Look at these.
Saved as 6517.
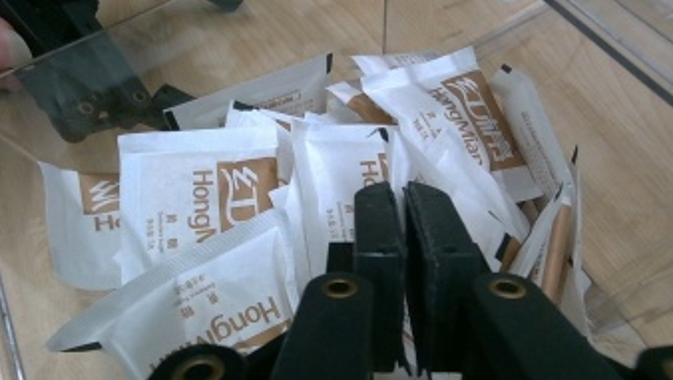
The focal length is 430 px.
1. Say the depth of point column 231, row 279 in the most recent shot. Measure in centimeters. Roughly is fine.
~12 centimeters
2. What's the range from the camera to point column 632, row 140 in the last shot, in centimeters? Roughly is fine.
~21 centimeters
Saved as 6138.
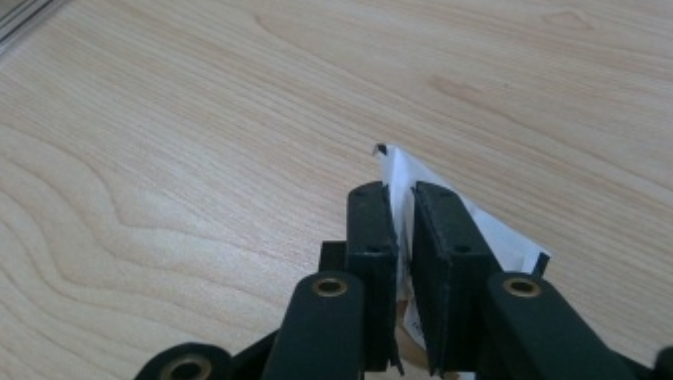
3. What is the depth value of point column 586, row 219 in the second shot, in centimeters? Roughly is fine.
~14 centimeters
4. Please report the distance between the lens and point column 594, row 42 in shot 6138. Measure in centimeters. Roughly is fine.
~17 centimeters
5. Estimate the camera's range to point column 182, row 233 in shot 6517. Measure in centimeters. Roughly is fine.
~13 centimeters
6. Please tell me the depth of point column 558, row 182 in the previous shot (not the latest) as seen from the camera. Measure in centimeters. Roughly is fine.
~13 centimeters
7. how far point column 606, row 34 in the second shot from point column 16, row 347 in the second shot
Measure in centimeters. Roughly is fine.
~24 centimeters
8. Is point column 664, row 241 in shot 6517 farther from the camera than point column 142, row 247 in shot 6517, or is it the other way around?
point column 664, row 241 in shot 6517
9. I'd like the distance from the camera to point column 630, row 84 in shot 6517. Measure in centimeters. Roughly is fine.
~23 centimeters
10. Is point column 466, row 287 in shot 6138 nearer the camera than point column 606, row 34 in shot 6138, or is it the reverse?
point column 466, row 287 in shot 6138
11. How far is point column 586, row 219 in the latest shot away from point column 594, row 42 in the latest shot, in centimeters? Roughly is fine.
~8 centimeters
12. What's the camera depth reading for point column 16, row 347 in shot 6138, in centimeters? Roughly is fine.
~14 centimeters
